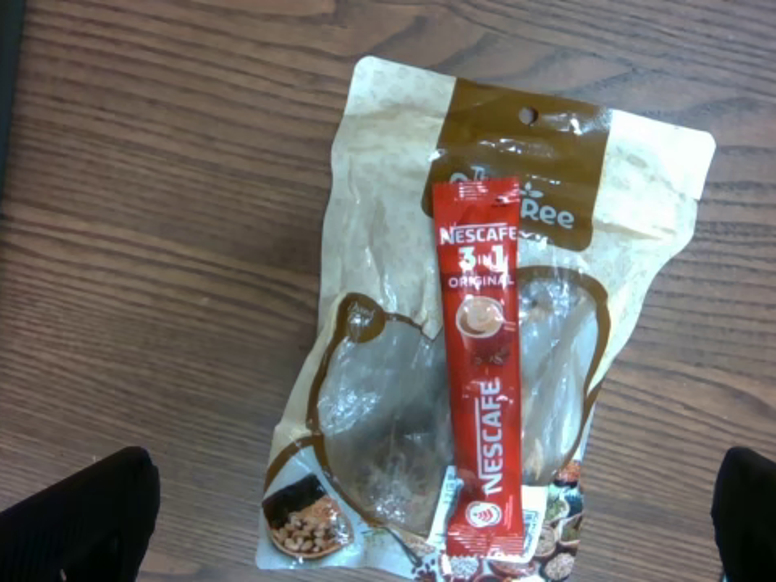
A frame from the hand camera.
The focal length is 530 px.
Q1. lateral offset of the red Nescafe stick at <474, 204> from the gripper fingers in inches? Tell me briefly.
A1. I'd say 0.7 inches right.

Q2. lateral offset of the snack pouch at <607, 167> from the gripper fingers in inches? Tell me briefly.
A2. I'd say 2.9 inches right.

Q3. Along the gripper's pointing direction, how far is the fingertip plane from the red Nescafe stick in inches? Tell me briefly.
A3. 4.9 inches forward.

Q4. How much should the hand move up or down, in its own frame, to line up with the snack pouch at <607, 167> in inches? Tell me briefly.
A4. 0.9 inches up in the wrist view.

